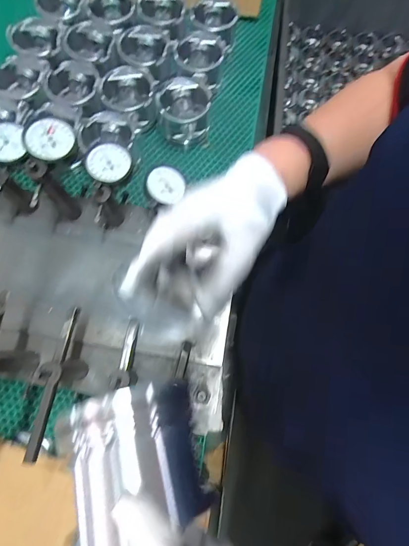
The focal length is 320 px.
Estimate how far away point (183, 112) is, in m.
0.564
